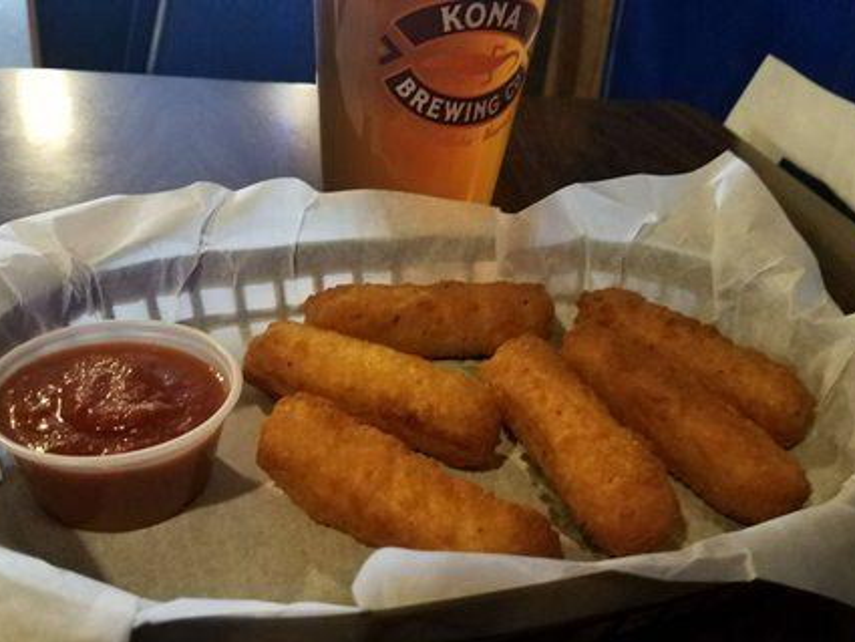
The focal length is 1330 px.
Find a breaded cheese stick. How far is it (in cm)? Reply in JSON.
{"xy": [387, 486], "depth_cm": 32.8}
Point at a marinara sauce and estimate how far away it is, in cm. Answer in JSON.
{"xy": [107, 399], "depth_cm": 32.2}
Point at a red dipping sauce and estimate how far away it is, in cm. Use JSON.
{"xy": [111, 419], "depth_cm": 31.7}
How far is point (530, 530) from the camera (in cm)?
31.4
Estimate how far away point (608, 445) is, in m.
0.344
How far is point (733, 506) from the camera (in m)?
0.343
